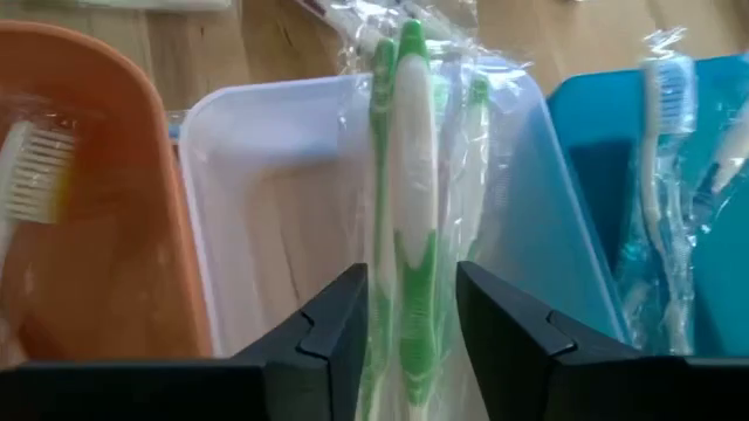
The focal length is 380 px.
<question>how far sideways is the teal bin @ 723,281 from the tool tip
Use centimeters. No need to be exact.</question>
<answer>right 17 cm</answer>
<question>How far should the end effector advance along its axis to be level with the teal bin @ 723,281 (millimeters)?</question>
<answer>80 mm</answer>
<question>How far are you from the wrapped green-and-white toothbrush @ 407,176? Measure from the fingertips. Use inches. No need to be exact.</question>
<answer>1 in</answer>
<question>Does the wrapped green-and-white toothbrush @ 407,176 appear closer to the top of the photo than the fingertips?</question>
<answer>yes</answer>
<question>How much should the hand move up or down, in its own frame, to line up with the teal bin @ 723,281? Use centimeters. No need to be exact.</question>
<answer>down 5 cm</answer>
